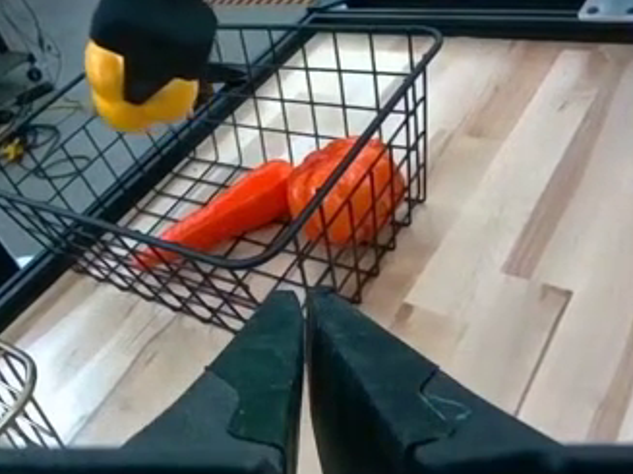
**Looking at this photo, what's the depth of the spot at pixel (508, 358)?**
around 0.363 metres

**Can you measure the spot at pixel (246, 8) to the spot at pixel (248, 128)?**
around 2.726 metres

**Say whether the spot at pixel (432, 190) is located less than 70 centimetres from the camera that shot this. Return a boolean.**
true

